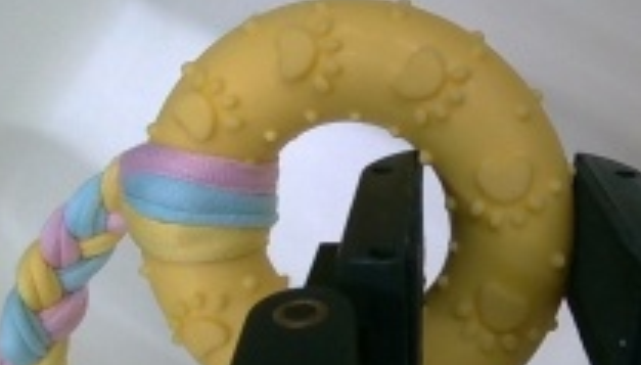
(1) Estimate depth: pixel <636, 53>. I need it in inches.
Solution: About 7.4 inches
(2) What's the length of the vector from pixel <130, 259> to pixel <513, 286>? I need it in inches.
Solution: About 8.1 inches
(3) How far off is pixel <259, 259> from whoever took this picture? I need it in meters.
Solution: About 0.105 meters
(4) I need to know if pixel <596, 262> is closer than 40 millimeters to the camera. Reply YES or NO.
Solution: NO
